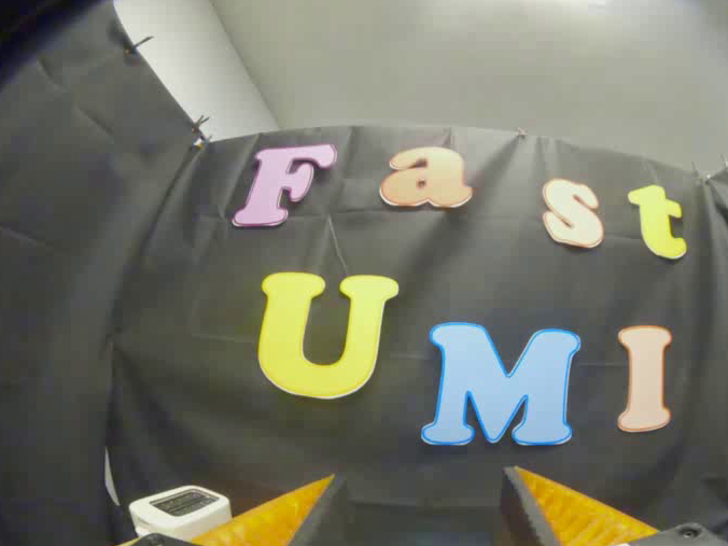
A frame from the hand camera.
Prompt: Relative to the camera, is the surface at (625,479) farther off than the surface at (176,466)? Answer yes or no.
Response: no

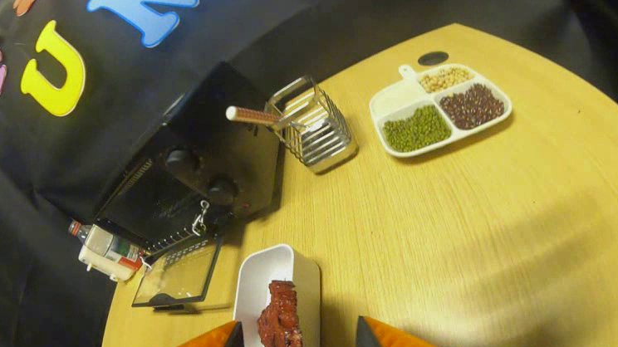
Prompt: Relative to the camera, is the surface at (456,160) farther off than the electric oven @ (193,172)? Answer yes or no.
Response: no

